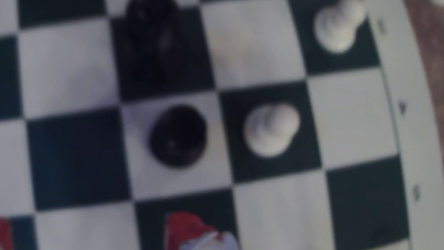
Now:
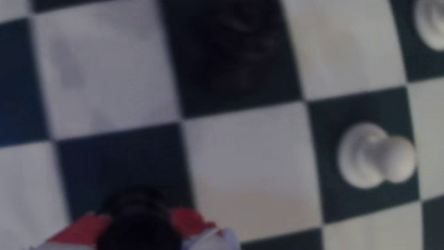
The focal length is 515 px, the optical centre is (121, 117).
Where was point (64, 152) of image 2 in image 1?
[32, 128]
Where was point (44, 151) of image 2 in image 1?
[18, 127]
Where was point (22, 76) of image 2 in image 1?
[6, 74]
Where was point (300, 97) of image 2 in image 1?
[213, 88]
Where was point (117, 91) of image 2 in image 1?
[74, 84]
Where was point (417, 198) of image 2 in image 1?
[320, 166]
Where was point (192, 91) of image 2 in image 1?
[129, 84]
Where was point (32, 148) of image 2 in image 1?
[10, 125]
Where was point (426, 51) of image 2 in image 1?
[323, 53]
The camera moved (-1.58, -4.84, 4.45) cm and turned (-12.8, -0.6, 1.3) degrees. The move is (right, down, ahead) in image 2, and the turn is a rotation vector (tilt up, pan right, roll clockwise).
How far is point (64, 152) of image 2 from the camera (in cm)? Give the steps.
Match in image 1: (32, 128)
Lens distortion: small
Without the rotation = (32, 128) rotated by (12.8, 0.6, -1.3) degrees = (35, 14)
Shift in y = 14 - 152 = -138 px
Pixels from centre = 14 - 117 = -103 px
Depth = (focal length * move down - pixels from centre * move ahead) / shift = (515 * (-4.84) - (-103) * 4.45) / (-138) = (-2492.6 - (-458.35)) / (-138) = -2034.25 / (-138) = 14.7 cm
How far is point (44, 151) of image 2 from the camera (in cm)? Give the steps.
Match in image 1: (18, 127)
Lens distortion: small
Without the rotation = (18, 127) rotated by (12.8, 0.6, -1.3) degrees = (21, 13)
Shift in y = 13 - 151 = -138 px
Pixels from centre = 13 - 117 = -104 px
Depth = (focal length * move down - pixels from centre * move ahead) / shift = (515 * (-4.84) - (-104) * 4.45) / (-138) = (-2492.6 - (-462.8)) / (-138) = -2029.8 / (-138) = 14.7 cm
